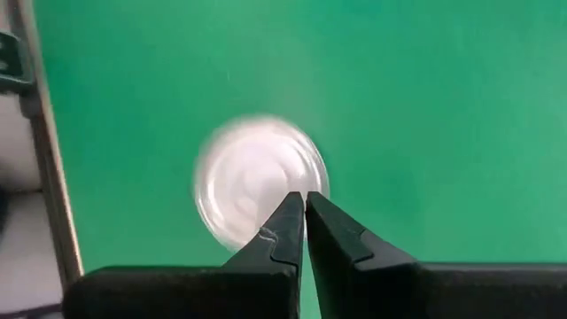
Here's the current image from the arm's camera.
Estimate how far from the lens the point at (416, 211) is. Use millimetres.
191 mm

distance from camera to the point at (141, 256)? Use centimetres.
22.9 cm

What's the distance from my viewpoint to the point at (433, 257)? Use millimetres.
188 mm

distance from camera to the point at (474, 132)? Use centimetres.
18.6 cm

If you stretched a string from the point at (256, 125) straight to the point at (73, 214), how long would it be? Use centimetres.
17.7 cm

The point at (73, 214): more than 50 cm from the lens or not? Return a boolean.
false

